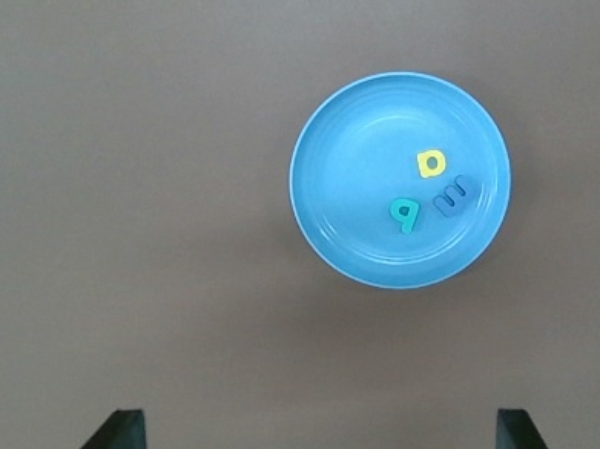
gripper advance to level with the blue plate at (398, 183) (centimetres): 39
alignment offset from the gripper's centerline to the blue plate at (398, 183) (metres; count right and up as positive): 0.04, 0.04
